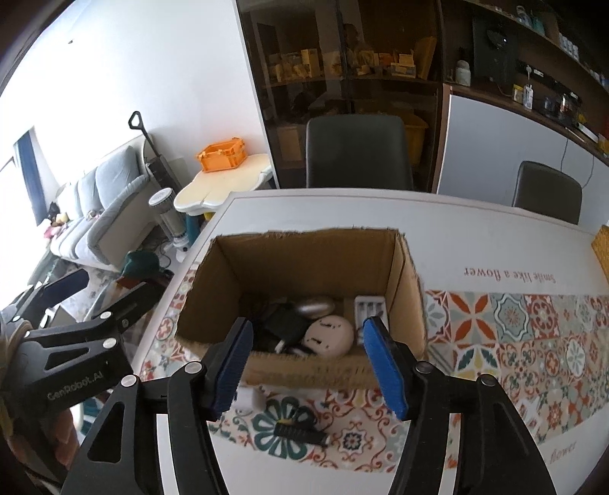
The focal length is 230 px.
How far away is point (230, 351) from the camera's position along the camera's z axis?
3.50 inches

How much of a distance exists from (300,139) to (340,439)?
126.1 cm

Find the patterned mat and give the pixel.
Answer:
(533,335)

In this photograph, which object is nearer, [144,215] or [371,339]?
[371,339]

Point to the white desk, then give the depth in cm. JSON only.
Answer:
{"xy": [457, 236], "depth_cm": 43.6}

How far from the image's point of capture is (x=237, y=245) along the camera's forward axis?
11.59 inches

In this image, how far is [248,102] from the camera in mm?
1219

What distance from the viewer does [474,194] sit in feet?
2.932

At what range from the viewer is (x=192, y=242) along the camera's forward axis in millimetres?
1451

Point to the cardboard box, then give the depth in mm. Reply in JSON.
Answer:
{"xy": [305, 305], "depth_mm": 335}

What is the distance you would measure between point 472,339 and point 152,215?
223.2 cm

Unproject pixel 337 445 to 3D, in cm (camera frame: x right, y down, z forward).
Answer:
(3.8, 23.6, 23.4)

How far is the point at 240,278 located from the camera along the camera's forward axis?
346 millimetres

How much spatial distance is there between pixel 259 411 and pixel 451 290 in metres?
0.363

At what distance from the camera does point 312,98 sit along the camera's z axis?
93.9 cm

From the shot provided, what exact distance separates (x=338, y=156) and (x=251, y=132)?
91.6cm

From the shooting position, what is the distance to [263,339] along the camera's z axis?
0.322 meters

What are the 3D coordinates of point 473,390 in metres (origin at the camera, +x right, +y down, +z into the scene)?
(0.061, 0.048, 0.061)

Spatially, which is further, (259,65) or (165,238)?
(165,238)

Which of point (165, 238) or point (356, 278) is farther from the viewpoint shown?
point (165, 238)
